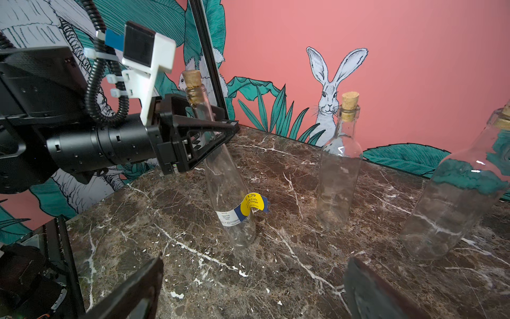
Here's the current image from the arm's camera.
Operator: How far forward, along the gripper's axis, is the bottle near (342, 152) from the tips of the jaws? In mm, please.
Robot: Only counting the approach direction, the bottle near (342, 152) is forward of the fingertip plane by 203 millimeters.
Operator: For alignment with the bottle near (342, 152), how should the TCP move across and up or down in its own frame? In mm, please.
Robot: The sideways and vertical offset from the gripper's axis to the bottle near (342, 152) is 143 millimeters right and 24 millimeters down.
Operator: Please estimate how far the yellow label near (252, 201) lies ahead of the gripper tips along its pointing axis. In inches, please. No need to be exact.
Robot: The yellow label near (252, 201) lies ahead of the gripper tips, along the gripper axis, by 8 inches.
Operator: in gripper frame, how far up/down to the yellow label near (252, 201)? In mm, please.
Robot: The up/down offset of the yellow label near (252, 201) from the tool axis, in the end effector's frame, is 124 millimeters down.
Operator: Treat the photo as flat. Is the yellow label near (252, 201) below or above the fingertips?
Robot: The yellow label near (252, 201) appears above the fingertips in the photo.
